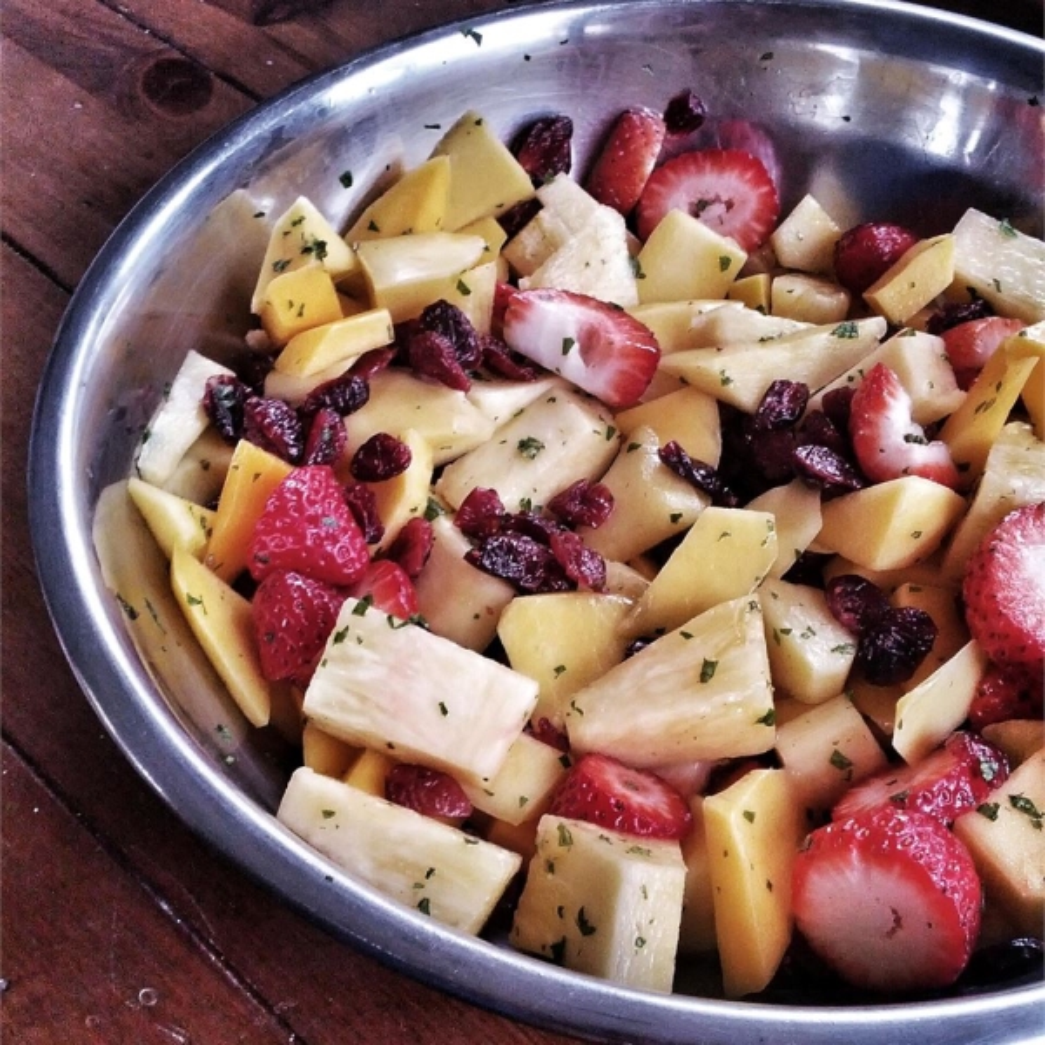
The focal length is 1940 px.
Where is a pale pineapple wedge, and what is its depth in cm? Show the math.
Pixel: (399, 850)
Endpoints: (284, 795), (498, 899)
Size in pixels = √((498 - 284)² + (899 - 795)²) = 238 px
True size ≈ 3.8 cm
Distance from the camera = focal length × true size / size in pixels = 1940 × 3.8 / 238 = 31.0 cm
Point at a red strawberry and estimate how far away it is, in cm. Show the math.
Pixel: (889, 901)
Endpoints: (805, 847), (970, 951)
Size in pixels = √((970 - 805)² + (951 - 847)²) = 195 px
True size ≈ 3.1 cm
Distance from the camera = focal length × true size / size in pixels = 1940 × 3.1 / 195 = 30.8 cm
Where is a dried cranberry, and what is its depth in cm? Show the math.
Pixel: (427, 791)
Endpoints: (385, 777), (471, 807)
Size in pixels = √((471 - 385)² + (807 - 777)²) = 91 px
True size ≈ 1.5 cm
Distance from the camera = focal length × true size / size in pixels = 1940 × 1.5 / 91 = 32.0 cm
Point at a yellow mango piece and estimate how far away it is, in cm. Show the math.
Pixel: (751, 875)
Endpoints: (748, 993), (756, 770)
Size in pixels = √((756 - 748)² + (993 - 770)²) = 223 px
True size ≈ 3.6 cm
Distance from the camera = focal length × true size / size in pixels = 1940 × 3.6 / 223 = 31.3 cm
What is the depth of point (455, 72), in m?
0.398
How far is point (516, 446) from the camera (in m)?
0.370
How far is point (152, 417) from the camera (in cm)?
36.0
